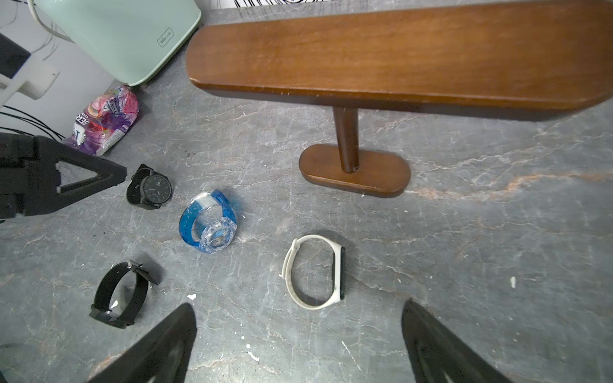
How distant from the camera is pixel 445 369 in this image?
0.07 m

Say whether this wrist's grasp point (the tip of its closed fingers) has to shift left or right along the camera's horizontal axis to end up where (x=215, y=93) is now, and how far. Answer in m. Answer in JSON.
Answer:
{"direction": "left", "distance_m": 0.068}

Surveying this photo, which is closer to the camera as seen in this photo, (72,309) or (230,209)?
(230,209)

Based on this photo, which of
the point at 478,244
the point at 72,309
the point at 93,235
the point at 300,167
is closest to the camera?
the point at 478,244

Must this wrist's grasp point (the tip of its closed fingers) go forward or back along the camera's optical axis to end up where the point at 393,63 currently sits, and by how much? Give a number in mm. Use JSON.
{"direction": "forward", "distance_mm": 19}

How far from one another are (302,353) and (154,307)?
7.49 inches

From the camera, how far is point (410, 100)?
0.11m

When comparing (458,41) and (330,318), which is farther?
(330,318)

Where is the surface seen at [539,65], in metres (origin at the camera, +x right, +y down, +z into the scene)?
(0.104, -0.050, 0.093)

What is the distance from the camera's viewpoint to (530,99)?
94 millimetres

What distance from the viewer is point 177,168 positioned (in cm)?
34.4

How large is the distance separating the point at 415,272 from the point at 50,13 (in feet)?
2.04

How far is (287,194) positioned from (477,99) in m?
0.20

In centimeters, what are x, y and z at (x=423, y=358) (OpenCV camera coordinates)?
(4.9, 6.2, 8.4)

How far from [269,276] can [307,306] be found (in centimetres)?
5.5

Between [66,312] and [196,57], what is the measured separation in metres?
0.37

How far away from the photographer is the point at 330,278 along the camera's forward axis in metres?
0.22

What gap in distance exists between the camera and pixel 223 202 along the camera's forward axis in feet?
0.88

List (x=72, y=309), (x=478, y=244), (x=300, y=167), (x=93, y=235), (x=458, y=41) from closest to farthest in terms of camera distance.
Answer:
1. (x=458, y=41)
2. (x=478, y=244)
3. (x=300, y=167)
4. (x=72, y=309)
5. (x=93, y=235)

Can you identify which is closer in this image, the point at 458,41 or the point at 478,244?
the point at 458,41

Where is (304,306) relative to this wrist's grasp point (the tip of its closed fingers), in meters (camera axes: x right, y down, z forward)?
(0.004, 0.054, 0.113)

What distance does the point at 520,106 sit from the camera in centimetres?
9.6

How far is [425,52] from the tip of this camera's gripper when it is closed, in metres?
0.13

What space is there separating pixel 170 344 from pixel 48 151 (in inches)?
9.50

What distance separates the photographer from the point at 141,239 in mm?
309

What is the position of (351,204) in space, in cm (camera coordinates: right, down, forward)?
(5.9, 1.5, 24.9)

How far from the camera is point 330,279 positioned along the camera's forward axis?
0.728ft
